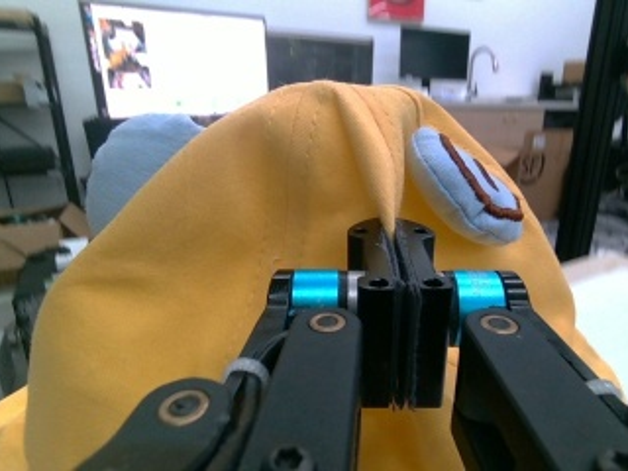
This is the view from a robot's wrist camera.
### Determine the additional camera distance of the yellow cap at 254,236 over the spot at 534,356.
about 70 mm

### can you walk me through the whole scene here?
a black gripper with shiny blue parts is pinching a piece of yellow fabric that has a light blue patch with brown stitching on it. behind it is a room with screens, a faucet by a counter, shelving and some cardboard boxes. the background is a bit blurry.

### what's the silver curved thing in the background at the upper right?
it's a faucet.

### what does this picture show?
a robot gripper holding a yellow fabric item by a fold, with a cluttered indoor workspace behind it.

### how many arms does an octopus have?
eight arms

